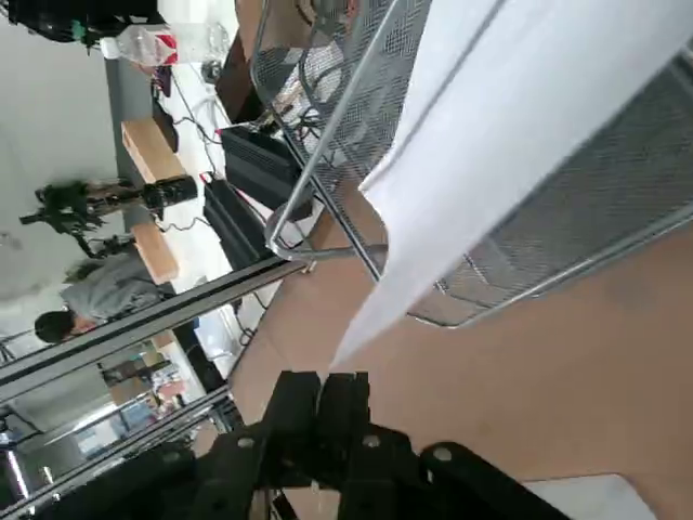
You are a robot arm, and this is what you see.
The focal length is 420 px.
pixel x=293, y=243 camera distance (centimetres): 93.3
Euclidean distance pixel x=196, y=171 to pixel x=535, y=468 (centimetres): 113.3
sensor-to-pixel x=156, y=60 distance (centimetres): 77.3
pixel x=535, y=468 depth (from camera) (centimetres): 59.8
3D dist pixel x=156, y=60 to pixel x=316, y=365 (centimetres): 74.2
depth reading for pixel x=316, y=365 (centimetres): 104.3
